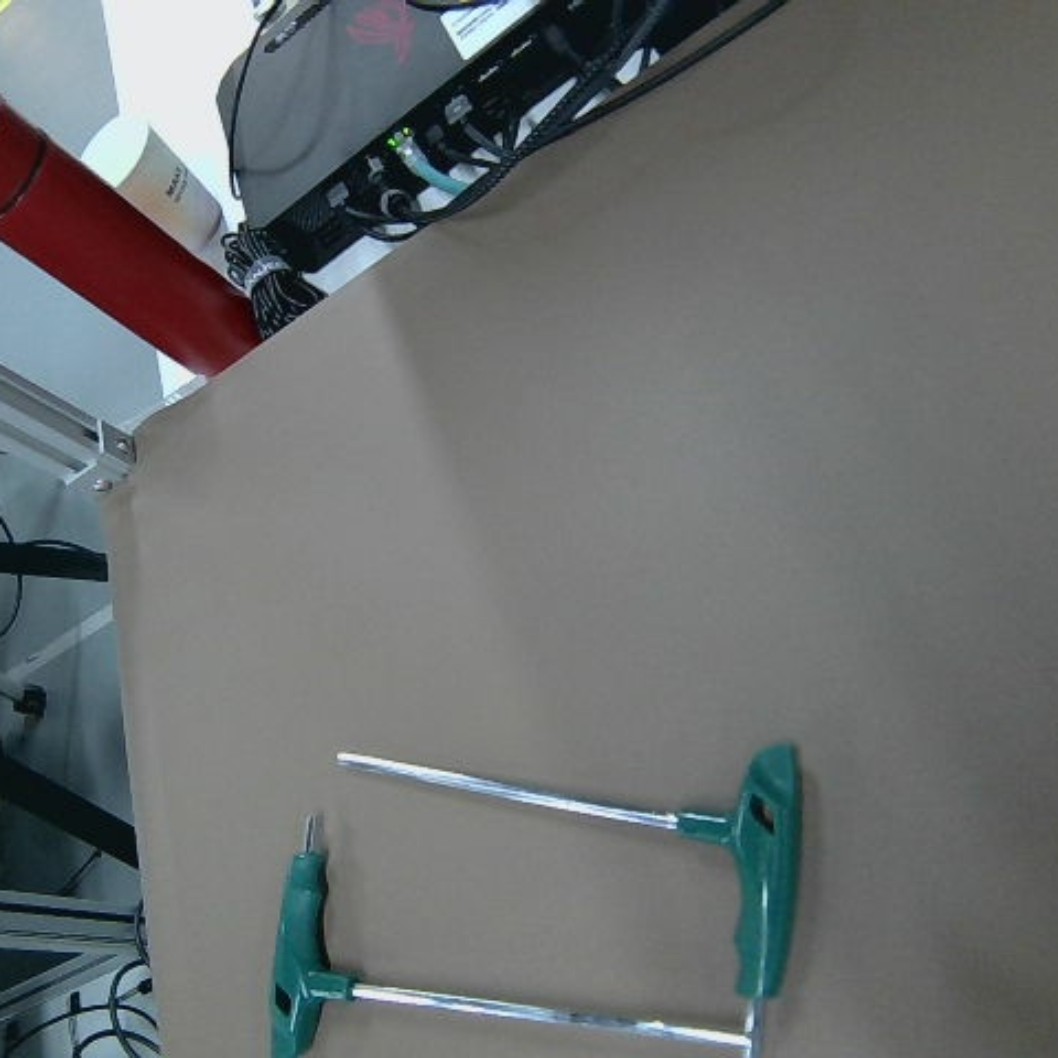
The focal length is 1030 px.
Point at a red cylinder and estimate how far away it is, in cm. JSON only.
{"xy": [98, 245], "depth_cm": 59.1}
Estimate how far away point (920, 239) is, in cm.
39.4
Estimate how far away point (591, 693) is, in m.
0.405
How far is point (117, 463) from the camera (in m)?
0.602
